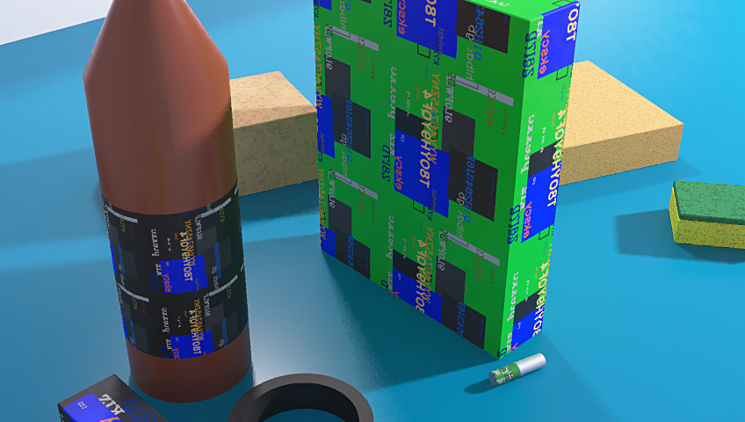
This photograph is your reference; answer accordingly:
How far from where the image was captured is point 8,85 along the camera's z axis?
3.739ft

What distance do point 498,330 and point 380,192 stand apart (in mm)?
139

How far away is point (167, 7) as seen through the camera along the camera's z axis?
0.567 meters

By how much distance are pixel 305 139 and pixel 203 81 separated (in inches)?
13.80

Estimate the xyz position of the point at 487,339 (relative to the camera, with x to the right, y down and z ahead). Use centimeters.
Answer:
(8.5, 9.5, 72.9)

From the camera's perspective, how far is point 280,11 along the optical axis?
1349mm

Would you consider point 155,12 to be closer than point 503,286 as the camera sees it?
Yes

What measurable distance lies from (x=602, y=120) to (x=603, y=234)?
14.9cm

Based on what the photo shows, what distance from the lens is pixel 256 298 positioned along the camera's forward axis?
2.597 ft

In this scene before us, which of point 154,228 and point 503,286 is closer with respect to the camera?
point 154,228

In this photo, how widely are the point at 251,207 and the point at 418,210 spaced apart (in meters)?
0.231

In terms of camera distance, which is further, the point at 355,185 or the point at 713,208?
the point at 713,208

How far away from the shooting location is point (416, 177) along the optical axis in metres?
0.720

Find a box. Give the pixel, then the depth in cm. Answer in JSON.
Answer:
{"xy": [445, 152], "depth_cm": 68.7}

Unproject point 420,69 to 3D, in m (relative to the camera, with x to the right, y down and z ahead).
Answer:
(0.033, -0.097, 0.675)

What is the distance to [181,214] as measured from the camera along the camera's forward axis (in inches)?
23.97

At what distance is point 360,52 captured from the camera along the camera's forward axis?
715 millimetres

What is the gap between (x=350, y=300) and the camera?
790 millimetres
